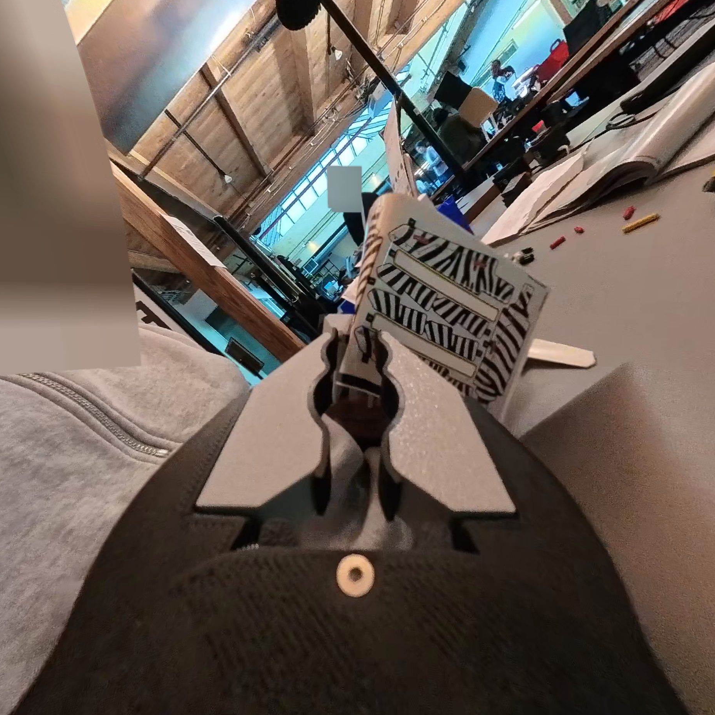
Which is the far one, the sheet @ (448, 306) or the tabletop @ (649, 294)? Reply in plain English.

Ranking the sheet @ (448, 306) and the tabletop @ (649, 294) by depth, the farther comes out as the tabletop.

Is the spot at (141, 36) nearer to the point the photo was taken from than the spot at (707, 186)? Write 1 for yes and 0 for no.

0

What's the z-distance of the spot at (127, 517) from the camera? Use centimeters. Reply in plain English.

The estimated depth of the spot at (127, 517) from the camera is 6.1 centimetres.

Which one's nearer, the spot at (698, 439) or the spot at (487, 242)? Reply in plain English.

Comparing how far the spot at (698, 439) and the spot at (487, 242) are from the camera, the nearer is the spot at (698, 439).

Work out how far the spot at (382, 2) is from the camera's viewpoint. Use centimeters. Reply in plain English.

Looking through the camera, the spot at (382, 2) is about 474.5 centimetres away.

How far apart are the tabletop @ (649, 294) and the sheet @ (448, 306) in real space, point to point? Use centimeters. Reply in plain English.

The real-world distance between the tabletop @ (649, 294) and the sheet @ (448, 306) is approximately 14.2 centimetres.

In this photo, does the spot at (410, 465) lie less than 20 centimetres from the point the shot was taken from? Write 1 for yes and 0 for no.

1

Could you work out the distance between the spot at (141, 36) and the spot at (382, 2)? Use centimeters. Reply in plain English.

Between the spot at (141, 36) and the spot at (382, 2), the distance is 479.6 centimetres.

